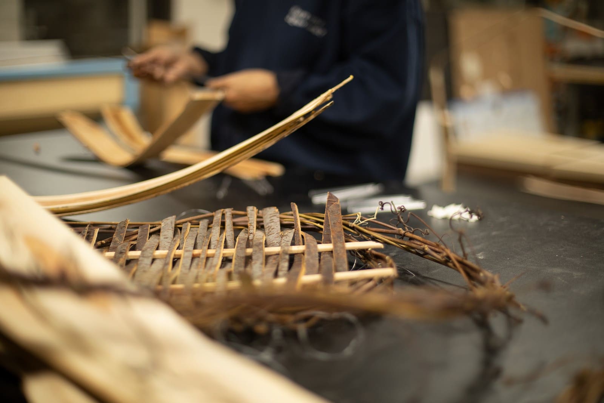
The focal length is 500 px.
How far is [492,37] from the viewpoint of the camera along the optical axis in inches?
121

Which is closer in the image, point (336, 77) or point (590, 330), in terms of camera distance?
point (590, 330)

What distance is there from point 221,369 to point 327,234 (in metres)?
0.31

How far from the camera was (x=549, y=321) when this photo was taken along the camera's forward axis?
510mm

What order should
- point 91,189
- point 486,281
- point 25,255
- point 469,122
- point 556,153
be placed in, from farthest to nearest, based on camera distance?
1. point 469,122
2. point 556,153
3. point 91,189
4. point 486,281
5. point 25,255

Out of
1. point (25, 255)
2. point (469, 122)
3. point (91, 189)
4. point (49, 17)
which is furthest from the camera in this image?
point (49, 17)

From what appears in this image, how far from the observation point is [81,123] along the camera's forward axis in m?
1.41

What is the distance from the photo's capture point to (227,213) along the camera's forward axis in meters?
0.71

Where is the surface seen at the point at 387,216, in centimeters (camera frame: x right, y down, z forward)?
(15, 3, 88)

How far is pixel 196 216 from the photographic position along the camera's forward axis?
72cm

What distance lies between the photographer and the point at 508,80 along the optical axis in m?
3.35

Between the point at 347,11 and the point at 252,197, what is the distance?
0.53m

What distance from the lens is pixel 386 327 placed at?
49 centimetres

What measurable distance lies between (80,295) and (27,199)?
18cm

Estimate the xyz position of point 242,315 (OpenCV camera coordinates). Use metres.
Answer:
(-0.06, 0.11, 0.46)

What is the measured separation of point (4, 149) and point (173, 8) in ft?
9.60

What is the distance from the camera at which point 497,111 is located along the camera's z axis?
3.18 metres

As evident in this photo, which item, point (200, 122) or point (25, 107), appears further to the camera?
point (200, 122)

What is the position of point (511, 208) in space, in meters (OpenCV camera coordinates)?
(0.39, 0.01, 0.94)

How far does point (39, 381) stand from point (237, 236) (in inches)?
12.5

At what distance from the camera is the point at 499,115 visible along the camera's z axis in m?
3.18

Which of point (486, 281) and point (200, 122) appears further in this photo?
point (200, 122)

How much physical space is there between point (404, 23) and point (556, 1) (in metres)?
3.08
